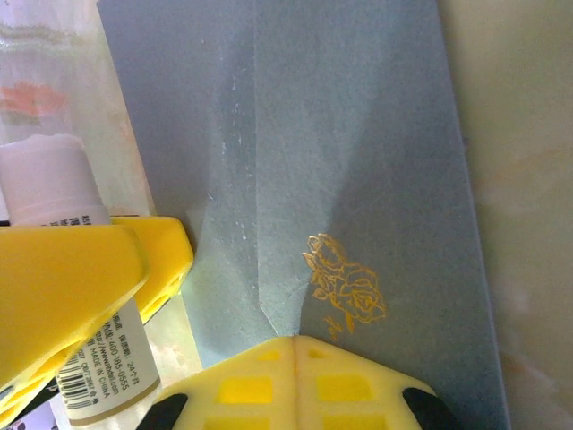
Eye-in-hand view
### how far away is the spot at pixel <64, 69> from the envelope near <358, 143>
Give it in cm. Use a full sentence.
As the crow flies, the envelope near <358, 143> to the spot at pixel <64, 69> is 14.3cm.

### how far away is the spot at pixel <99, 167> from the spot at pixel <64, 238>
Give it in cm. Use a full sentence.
As the crow flies, the spot at pixel <64, 238> to the spot at pixel <99, 167> is 7.8cm.

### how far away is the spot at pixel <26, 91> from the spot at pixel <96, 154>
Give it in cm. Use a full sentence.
As the crow flies, the spot at pixel <96, 154> to the spot at pixel <26, 91> is 8.7cm.

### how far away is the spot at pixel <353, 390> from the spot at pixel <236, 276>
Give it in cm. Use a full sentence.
As the crow flies, the spot at pixel <236, 276> to the spot at pixel <353, 390> is 4.4cm.

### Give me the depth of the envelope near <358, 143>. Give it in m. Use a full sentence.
The distance between the lens and the envelope near <358, 143> is 0.062m.

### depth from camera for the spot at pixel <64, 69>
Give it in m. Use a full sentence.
Relative to the camera, the spot at pixel <64, 69> sits at a depth of 0.145m.

